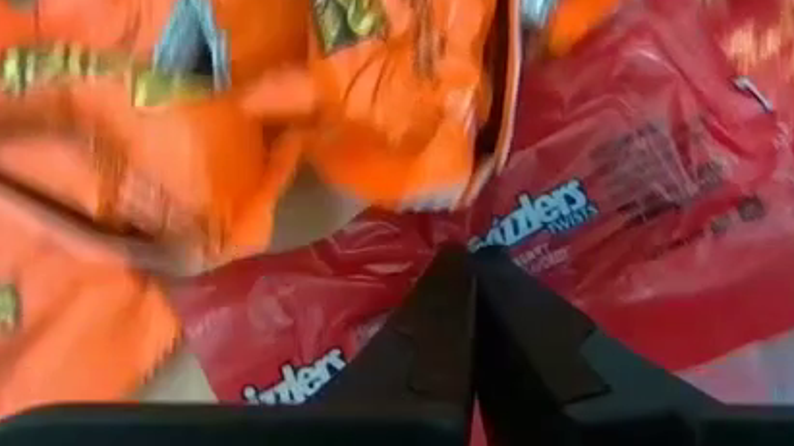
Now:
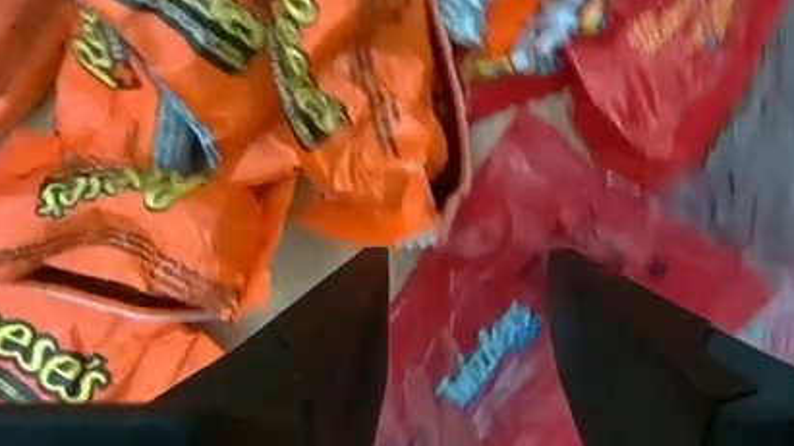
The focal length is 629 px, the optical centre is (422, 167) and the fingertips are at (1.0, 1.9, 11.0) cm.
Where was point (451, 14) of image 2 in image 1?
out of view
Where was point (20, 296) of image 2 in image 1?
out of view
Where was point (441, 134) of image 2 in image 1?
[488, 89]
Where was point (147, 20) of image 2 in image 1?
out of view
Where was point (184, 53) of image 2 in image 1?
out of view
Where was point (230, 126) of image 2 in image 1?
[253, 41]
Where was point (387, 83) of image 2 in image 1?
[439, 15]
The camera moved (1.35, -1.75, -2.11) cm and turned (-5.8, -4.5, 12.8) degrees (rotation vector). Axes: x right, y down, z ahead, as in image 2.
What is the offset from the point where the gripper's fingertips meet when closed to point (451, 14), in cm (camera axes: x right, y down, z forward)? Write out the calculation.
Match in image 1: out of view, so can't triangulate
Depth by eye ≈ 12.2 cm
Right of the camera = (x - centre x) · depth / focal length = (451 - 422) · 12.2 / 629 = 0.6 cm
Down from the camera = (y - centre y) · depth / focal length = (14 - 167) · 12.2 / 629 = -3.0 cm
Offset = (right, down, depth) - fingertips = (0.6, -3.0, 12.2) - (1.0, 1.9, 11.0) = (-0.4, -4.9, 1.2) cm
Between the fingers? no
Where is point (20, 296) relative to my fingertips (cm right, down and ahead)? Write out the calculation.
Match in image 1: out of view, so can't triangulate
Depth by eye ≈ 13.2 cm
Right of the camera ≈ -8.6 cm
Down from the camera ≈ 2.7 cm
Offset = (right, down, depth) - fingertips = (-8.6, 2.7, 13.2) - (1.0, 1.9, 11.0) = (-9.6, 0.8, 2.2) cm
Between the fingers? no
